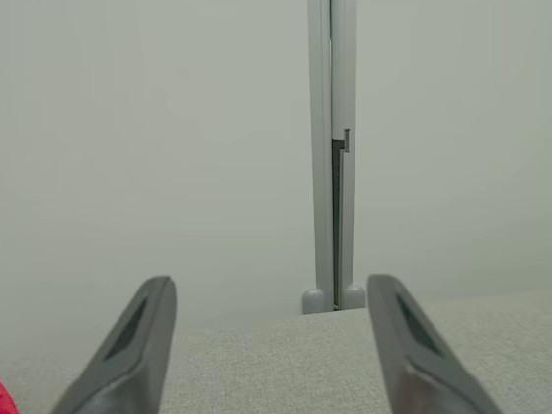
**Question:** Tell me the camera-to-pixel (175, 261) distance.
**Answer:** 31.2 inches.

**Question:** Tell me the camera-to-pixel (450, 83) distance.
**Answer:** 30.4 inches.

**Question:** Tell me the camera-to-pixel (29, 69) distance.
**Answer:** 27.3 inches.

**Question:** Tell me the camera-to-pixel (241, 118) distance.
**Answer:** 29.5 inches.

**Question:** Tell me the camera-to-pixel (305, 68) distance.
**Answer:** 29.3 inches.

